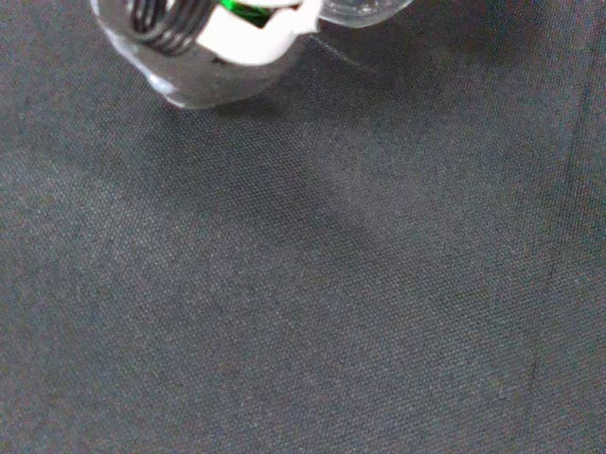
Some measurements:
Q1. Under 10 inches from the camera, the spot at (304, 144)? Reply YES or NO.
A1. YES

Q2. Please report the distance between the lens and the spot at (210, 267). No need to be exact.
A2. 5 inches.

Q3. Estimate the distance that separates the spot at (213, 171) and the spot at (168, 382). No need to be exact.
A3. approx 2 inches

